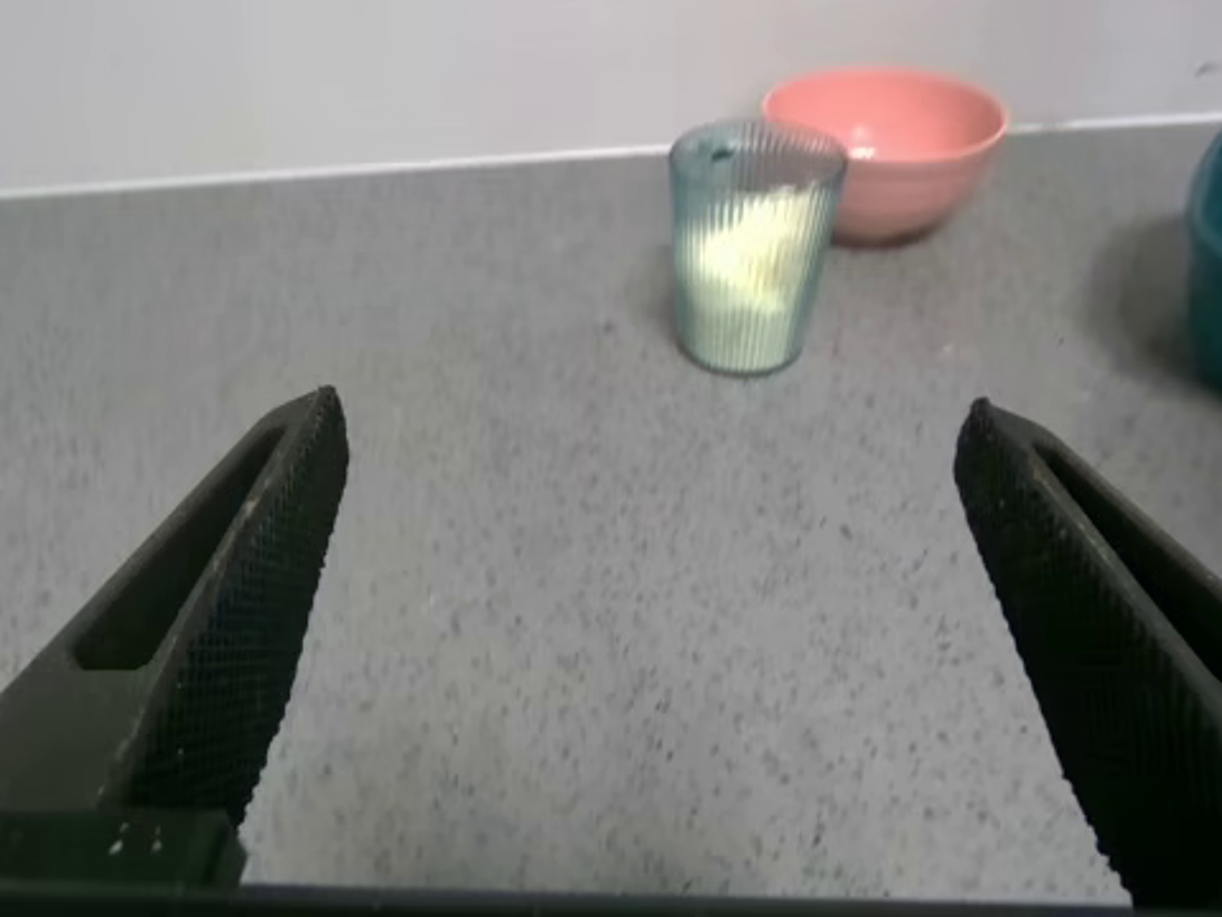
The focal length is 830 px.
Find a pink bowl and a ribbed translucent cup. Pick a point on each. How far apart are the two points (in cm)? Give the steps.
Pink bowl: pixel (917, 126), depth ≈ 55.0 cm
Ribbed translucent cup: pixel (759, 169), depth ≈ 43.3 cm
Gap across the image ≈ 15.1 cm
Depth gap = 55.0 - 43.3 = 11.7 cm
Straight-line distance = √(gap across the image² + depth gap²) = √(15.1² + 11.7²) = 19.1 cm
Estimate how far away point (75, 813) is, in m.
0.061
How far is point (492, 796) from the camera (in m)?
0.284
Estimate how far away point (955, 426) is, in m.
0.406
